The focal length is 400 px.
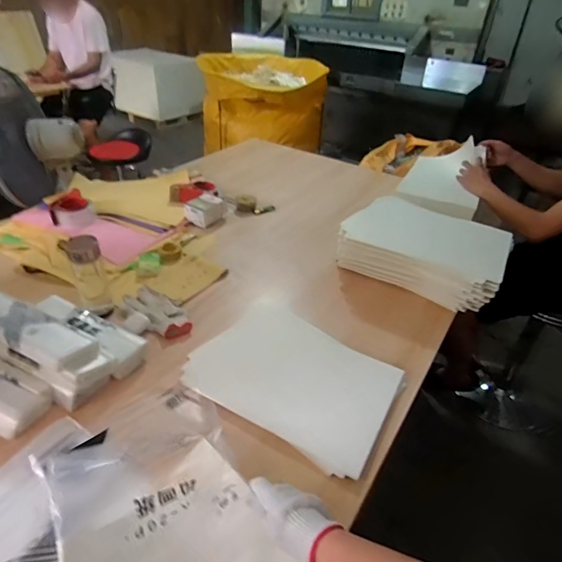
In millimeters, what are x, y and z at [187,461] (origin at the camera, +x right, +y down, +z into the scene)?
(-137, 265, 592)

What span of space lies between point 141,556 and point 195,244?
2.763ft

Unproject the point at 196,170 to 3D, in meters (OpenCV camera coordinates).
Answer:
(-0.325, -0.426, 1.560)

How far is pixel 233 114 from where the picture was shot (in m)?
2.51

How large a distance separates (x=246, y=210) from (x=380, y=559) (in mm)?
1118

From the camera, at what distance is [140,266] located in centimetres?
106.6

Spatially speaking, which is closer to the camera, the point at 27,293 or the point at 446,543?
the point at 27,293

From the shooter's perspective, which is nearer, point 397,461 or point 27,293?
point 27,293

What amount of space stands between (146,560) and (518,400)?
1.66 m

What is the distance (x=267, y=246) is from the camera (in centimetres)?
122.4

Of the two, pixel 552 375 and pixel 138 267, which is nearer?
pixel 138 267

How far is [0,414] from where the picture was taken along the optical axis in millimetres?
685

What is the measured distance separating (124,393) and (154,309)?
0.731 feet

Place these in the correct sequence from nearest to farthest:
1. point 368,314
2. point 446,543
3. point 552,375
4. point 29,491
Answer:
point 29,491 < point 368,314 < point 446,543 < point 552,375

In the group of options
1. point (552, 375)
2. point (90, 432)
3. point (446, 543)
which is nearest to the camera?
point (90, 432)

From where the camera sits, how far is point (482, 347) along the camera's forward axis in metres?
1.71

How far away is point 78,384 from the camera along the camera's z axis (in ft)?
2.30

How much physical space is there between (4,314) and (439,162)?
1.35m

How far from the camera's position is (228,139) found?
2534mm

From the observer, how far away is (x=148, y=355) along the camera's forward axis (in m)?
0.84

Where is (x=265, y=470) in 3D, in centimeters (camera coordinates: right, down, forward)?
(-2.5, 31.1, 66.2)

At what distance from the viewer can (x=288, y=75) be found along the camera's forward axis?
101.04 inches

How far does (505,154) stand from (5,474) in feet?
5.25
